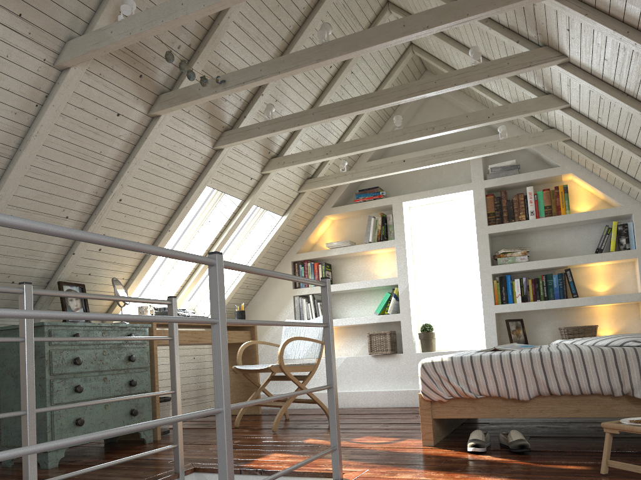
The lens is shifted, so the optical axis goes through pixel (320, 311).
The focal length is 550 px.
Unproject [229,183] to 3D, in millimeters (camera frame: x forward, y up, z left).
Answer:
(3940, 918, 652)

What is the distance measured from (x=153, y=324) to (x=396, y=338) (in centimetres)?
225

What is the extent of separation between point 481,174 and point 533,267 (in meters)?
0.88

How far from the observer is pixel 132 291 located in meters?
3.94

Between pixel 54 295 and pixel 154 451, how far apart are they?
82cm

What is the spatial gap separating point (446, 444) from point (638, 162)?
209cm

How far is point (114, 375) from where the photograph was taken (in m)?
3.29

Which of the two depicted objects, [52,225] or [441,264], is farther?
[441,264]

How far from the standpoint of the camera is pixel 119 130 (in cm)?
297

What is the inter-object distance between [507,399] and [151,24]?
2303 mm

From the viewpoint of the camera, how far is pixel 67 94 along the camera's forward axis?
8.45ft

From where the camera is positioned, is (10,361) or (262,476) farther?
(10,361)

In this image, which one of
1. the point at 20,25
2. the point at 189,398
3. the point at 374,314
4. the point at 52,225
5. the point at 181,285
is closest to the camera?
the point at 52,225

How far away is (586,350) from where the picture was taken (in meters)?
2.51

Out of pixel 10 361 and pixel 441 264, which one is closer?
pixel 10 361

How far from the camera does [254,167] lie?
4.02 meters

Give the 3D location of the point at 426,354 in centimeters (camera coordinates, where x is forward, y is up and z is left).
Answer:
(468, -37, -90)

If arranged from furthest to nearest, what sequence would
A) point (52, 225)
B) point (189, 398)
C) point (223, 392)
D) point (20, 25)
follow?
point (189, 398), point (20, 25), point (223, 392), point (52, 225)

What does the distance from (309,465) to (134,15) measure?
2083mm

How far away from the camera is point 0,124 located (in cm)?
249

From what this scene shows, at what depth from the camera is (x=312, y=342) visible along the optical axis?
406 centimetres

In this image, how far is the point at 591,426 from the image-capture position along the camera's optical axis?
310 centimetres

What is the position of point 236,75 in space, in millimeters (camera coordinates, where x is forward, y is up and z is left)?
(2781, 1192, 422)
